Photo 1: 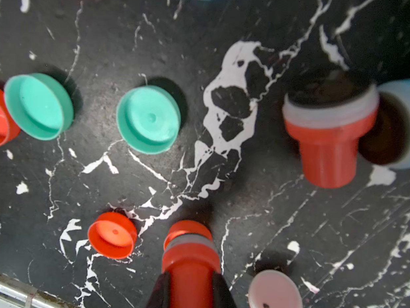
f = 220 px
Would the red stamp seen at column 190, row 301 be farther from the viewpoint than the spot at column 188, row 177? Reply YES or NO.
NO
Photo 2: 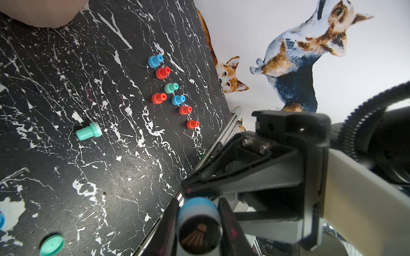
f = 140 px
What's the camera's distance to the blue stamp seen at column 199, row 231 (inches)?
3.1 in
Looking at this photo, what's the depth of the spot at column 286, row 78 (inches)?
21.3 in
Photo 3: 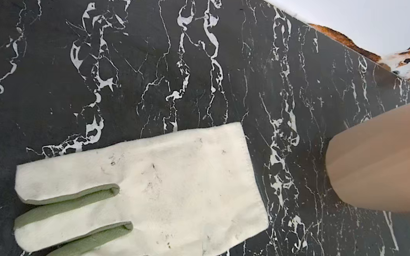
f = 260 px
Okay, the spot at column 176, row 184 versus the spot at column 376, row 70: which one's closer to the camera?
the spot at column 176, row 184
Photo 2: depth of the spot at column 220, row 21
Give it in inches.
22.5 in
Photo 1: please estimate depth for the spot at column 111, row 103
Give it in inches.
3.8 in
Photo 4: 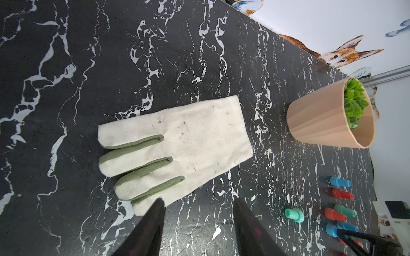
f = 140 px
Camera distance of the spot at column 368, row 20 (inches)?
15.4 in
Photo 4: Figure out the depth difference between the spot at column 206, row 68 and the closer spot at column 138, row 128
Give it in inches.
3.0 in
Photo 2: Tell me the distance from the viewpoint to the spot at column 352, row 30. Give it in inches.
15.7 in
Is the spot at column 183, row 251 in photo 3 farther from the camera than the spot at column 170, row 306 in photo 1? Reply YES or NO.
YES
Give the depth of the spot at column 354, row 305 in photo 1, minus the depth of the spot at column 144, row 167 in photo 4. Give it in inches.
-3.1 in
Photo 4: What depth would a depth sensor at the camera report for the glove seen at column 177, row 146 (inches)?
9.2 in
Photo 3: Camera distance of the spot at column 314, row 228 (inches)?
14.9 in
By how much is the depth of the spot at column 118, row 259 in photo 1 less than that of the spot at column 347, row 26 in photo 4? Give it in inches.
11.3 in
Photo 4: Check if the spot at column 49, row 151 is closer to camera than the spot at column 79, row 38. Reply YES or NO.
YES
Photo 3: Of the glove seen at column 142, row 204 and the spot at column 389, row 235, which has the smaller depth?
the glove seen at column 142, row 204
